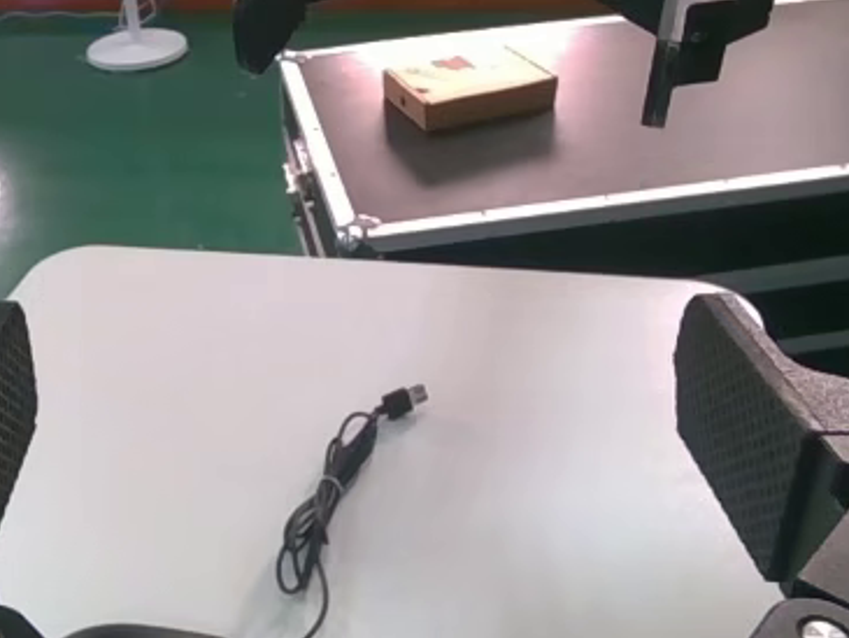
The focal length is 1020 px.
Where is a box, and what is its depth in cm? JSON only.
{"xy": [468, 89], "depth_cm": 159.2}
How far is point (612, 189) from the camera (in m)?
1.411
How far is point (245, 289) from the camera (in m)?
0.801
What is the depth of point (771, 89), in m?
1.695
